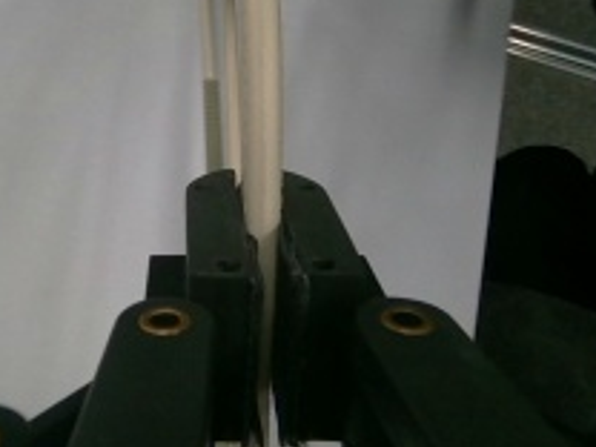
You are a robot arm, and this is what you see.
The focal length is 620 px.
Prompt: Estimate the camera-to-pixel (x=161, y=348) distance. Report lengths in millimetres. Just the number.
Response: 64

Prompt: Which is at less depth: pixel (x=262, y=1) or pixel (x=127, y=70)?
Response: pixel (x=262, y=1)

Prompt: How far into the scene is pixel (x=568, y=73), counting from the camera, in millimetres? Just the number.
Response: 1247

